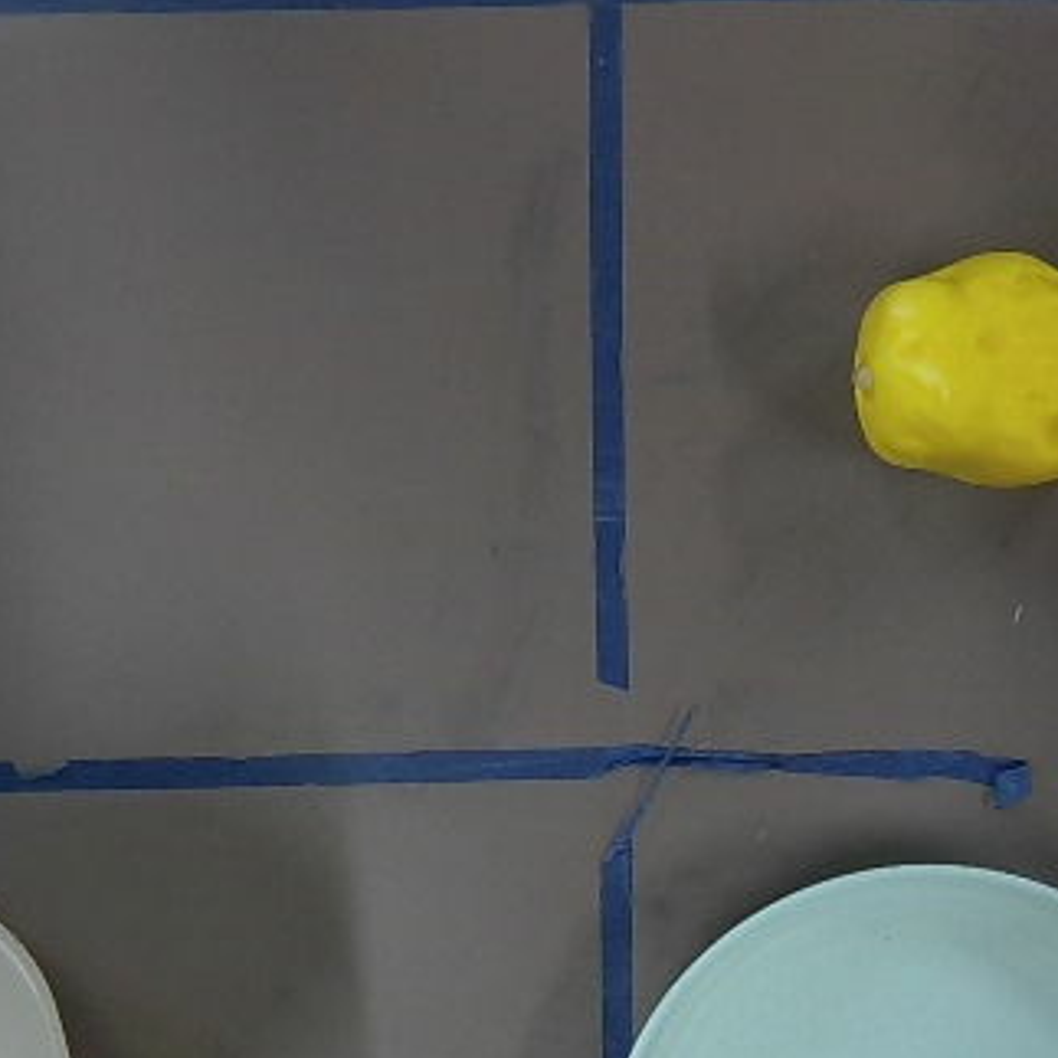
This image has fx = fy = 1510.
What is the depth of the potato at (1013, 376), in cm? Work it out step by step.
Real size ≈ 6.5 cm
Opposite edges: (1013, 253), (1013, 486)
Size in the image = 486 - 253 = 233 px
Distance from the camera = focal length * real size / size in the image = 1510 * 6.5 / 233 = 42.1 cm
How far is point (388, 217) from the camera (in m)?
0.47
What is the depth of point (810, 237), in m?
0.47
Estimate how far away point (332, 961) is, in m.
0.49
